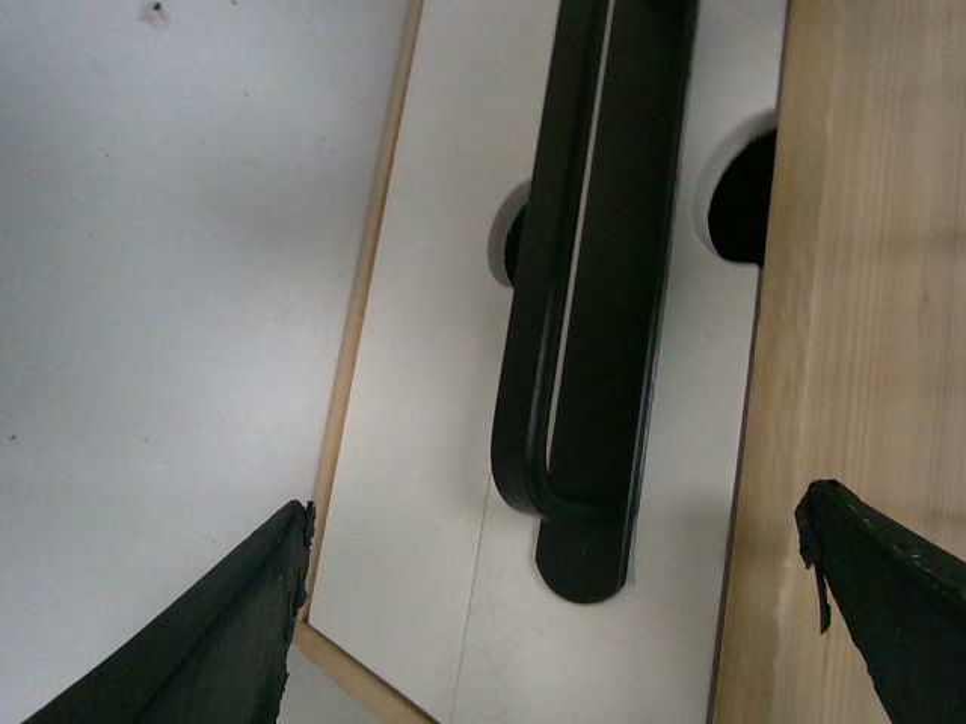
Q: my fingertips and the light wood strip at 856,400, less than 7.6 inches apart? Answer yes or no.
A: Yes.
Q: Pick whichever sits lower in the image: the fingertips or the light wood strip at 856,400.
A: The fingertips.
